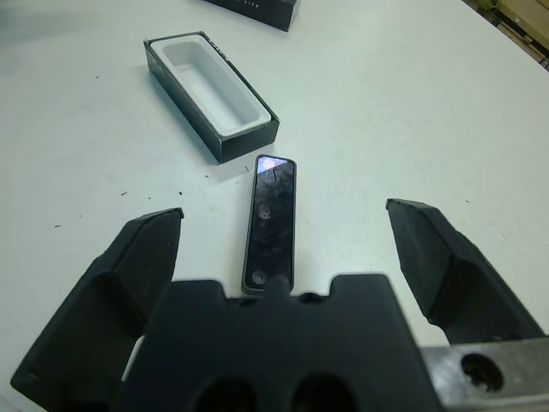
<question>I'd like the distance from the camera to the box @ (x=210, y=81). Give it in centimeters. Answer in a sentence.</question>
<answer>It's roughly 20.2 cm from the lens.</answer>
<question>How far does the camera sit from the point at (x=262, y=44) (centimeters)? Answer in a sentence.</question>
<answer>I'd estimate 25.0 cm.</answer>
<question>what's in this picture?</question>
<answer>a robot gripper's dark fingers are over a white table with a slim, shiny black device and an open black box with a white inside.</answer>
<question>I want to know how far the point at (x=322, y=97) is from the camera. Give it in centimeters. Tell me briefly.</question>
<answer>Close to 23.4 cm.</answer>
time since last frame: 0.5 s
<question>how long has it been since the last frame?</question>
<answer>0.5 seconds</answer>
<question>Find the distance between the point at (x=18, y=347) and the camera. Give it in centimeters. Tell me briefly.</question>
<answer>Close to 10.8 cm.</answer>
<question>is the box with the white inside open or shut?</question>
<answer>it's open.</answer>
